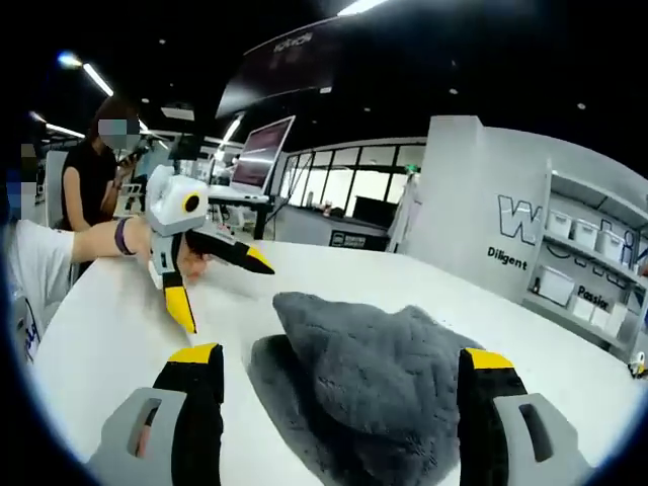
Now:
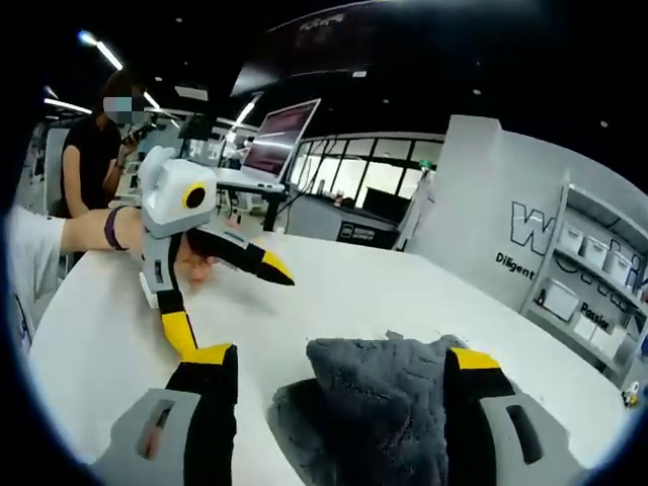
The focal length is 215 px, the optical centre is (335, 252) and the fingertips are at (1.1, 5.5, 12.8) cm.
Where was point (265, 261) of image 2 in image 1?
[250, 254]
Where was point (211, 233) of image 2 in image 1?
[205, 234]
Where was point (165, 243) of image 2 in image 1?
[169, 241]
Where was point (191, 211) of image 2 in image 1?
[189, 214]
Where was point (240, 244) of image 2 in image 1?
[229, 242]
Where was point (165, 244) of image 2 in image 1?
[169, 241]
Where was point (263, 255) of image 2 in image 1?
[248, 250]
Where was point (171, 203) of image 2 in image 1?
[173, 207]
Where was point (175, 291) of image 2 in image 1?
[177, 274]
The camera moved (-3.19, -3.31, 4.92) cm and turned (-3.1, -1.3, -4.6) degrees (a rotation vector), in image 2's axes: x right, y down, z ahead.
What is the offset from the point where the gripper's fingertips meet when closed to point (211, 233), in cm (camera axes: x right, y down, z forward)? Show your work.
Match in image 1: (205, 234)
Lens distortion: too large to triangulate
Depth by eye ~ 20.7 cm
Right of the camera ~ -13.7 cm
Down from the camera ~ -2.1 cm
Offset = (right, down, depth) - fingertips = (-13.7, -2.1, 20.7) - (1.1, 5.5, 12.8) = (-14.8, -7.6, 7.9) cm
Between the fingers? no
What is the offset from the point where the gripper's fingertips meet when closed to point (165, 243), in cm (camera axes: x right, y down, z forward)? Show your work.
Match in image 1: (169, 241)
Lens distortion: too large to triangulate
Depth by eye ~ 14.5 cm
Right of the camera ~ -15.0 cm
Down from the camera ~ -0.8 cm
Offset = (right, down, depth) - fingertips = (-15.0, -0.8, 14.5) - (1.1, 5.5, 12.8) = (-16.1, -6.3, 1.7) cm
Between the fingers? no
